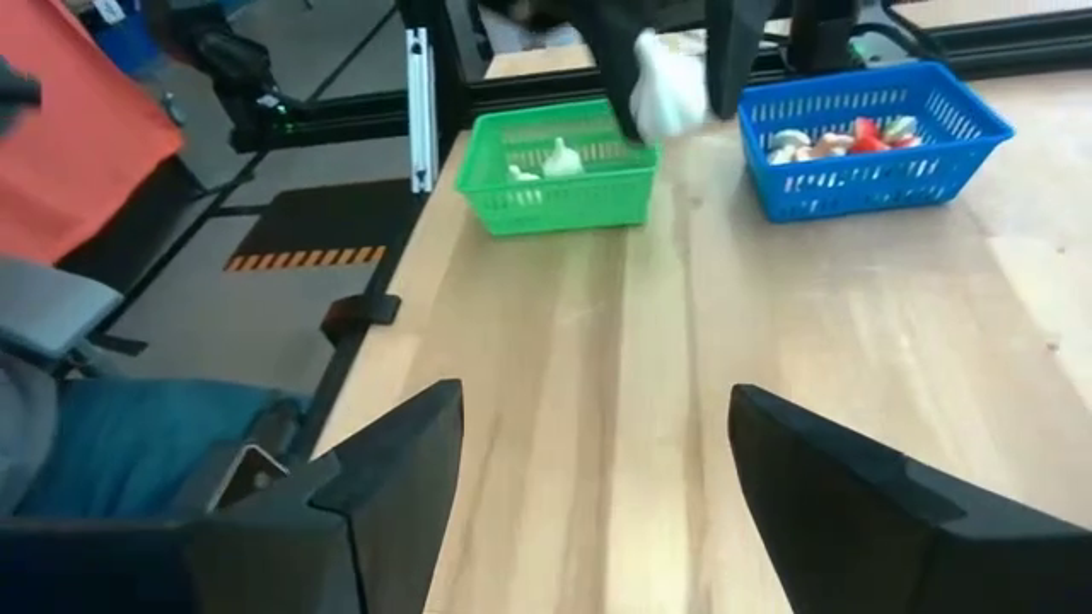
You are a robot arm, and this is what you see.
Figure out the length of the green tray at (592, 198). A rough figure will do.
167 mm.

So how far away from us is the green tray at (592, 198) in this picture? A rough figure will do.
410 mm.

